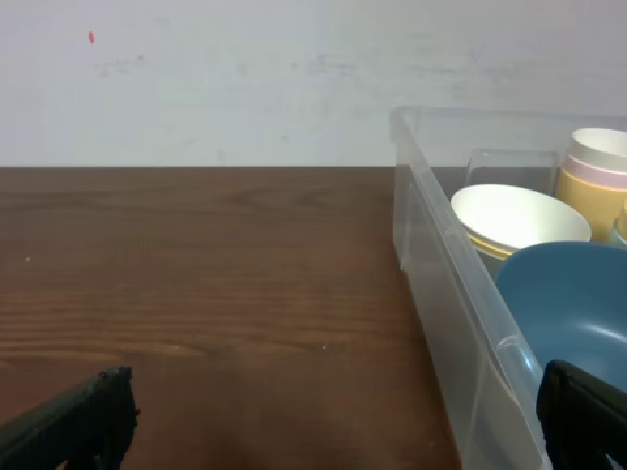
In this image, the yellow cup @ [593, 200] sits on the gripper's right.
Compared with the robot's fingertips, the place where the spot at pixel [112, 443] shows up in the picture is lower.
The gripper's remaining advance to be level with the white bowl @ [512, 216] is 29.6 centimeters.
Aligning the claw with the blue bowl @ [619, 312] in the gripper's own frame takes 19.8 centimeters right and 10.0 centimeters down.
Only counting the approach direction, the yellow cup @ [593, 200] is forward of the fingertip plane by 28.6 centimeters.
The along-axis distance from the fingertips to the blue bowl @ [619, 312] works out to 16.2 centimeters.
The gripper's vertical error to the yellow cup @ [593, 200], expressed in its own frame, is 6.6 centimeters down.
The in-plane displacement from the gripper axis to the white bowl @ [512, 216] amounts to 17.4 centimeters right and 8.6 centimeters down.
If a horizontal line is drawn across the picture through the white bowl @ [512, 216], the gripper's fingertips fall below it.
